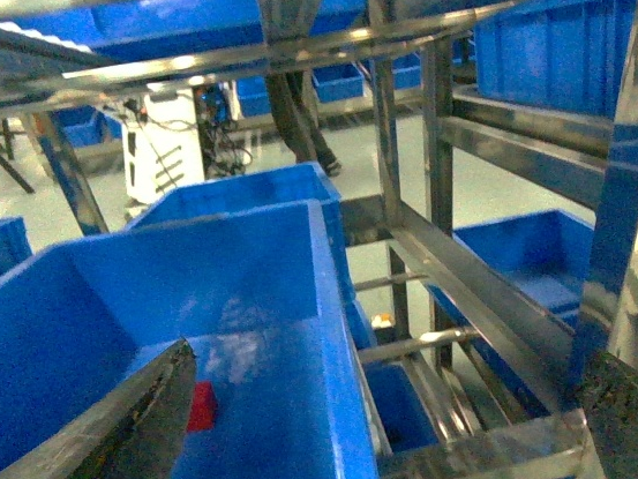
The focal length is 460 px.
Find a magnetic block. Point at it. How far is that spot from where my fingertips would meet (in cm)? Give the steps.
Where the fingertips would meet: at (386, 359), depth ≈ 10.1 cm
Magnetic block: at (204, 405), depth ≈ 46.8 cm
Forward = object depth − fingertip depth = 46.8 − 10.1 = 36.7 cm
Right of the fingertips ≈ -15.2 cm
Down from the fingertips ≈ 13.1 cm
Distance = √(forward² + right² + down²) = √(36.7² + (-15.2)² + 13.1²) = 41.8 cm
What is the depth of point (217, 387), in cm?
54.4
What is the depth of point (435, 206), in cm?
104.1
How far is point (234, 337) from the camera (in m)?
0.638
